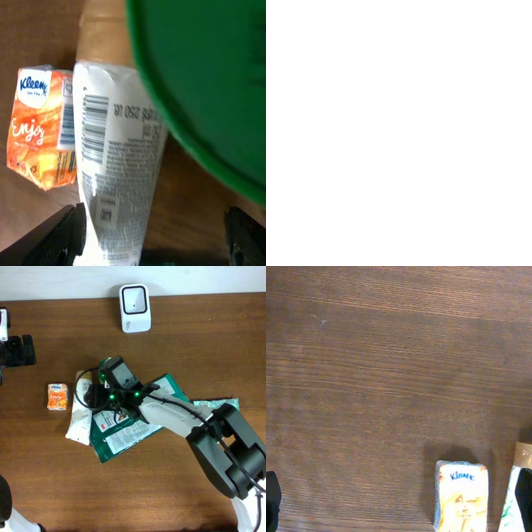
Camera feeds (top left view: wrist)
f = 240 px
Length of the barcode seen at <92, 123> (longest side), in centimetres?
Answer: 2.5 centimeters
